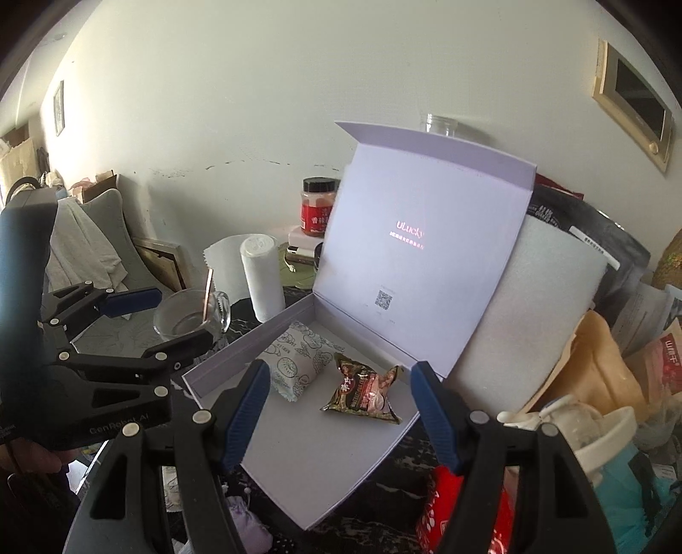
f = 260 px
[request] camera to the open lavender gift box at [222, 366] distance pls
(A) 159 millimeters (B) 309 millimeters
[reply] B
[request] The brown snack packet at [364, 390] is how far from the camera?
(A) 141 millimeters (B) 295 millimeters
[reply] B
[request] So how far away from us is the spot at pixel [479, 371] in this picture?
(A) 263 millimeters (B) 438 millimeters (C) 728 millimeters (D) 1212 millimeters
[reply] A
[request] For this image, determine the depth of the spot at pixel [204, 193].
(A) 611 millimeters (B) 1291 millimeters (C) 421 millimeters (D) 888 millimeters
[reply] A
